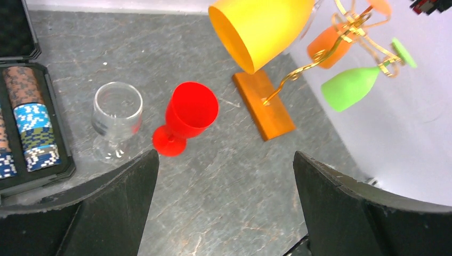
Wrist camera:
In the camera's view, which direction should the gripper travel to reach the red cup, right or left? Left.
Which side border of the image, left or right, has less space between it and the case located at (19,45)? Left.
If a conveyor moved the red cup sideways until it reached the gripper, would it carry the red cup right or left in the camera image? Right.
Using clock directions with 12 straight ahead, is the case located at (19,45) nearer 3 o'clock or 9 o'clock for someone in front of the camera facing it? 3 o'clock.
